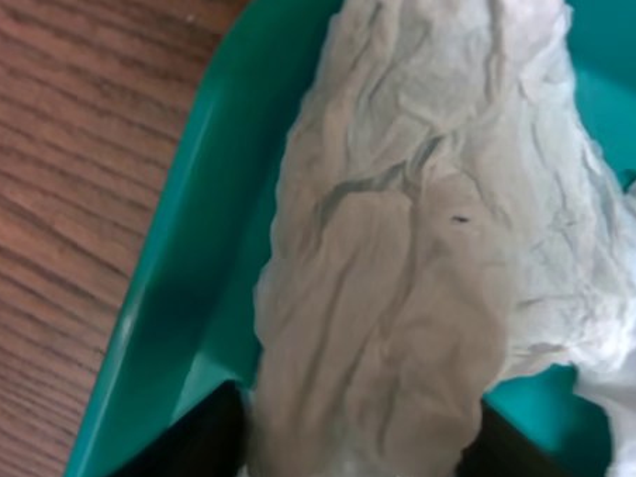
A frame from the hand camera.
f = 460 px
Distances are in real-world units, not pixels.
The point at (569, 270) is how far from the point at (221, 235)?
about 0.069 metres
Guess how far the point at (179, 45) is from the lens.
about 0.091 metres
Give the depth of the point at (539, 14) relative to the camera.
about 0.074 metres
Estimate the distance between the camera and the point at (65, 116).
about 0.096 metres
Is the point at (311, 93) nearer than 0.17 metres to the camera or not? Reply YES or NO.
YES
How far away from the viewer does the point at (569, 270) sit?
about 0.083 metres
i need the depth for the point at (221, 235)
about 0.097 metres
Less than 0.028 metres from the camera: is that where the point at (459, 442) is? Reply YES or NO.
NO
